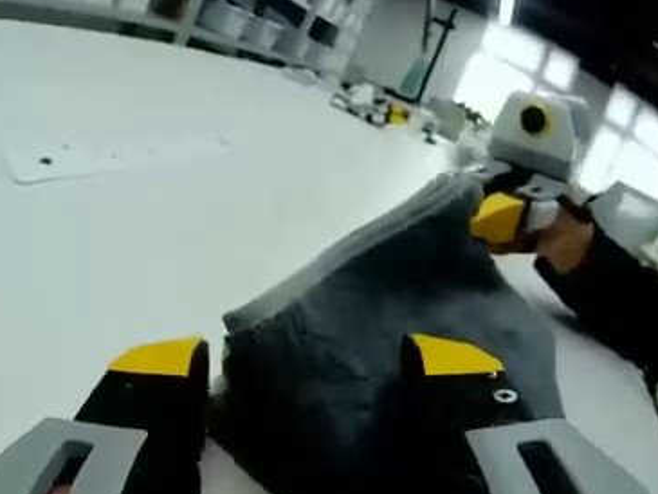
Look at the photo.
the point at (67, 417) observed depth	0.11 m
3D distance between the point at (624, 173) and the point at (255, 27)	5.65 m
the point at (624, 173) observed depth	4.60 m
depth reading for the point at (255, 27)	2.85 m
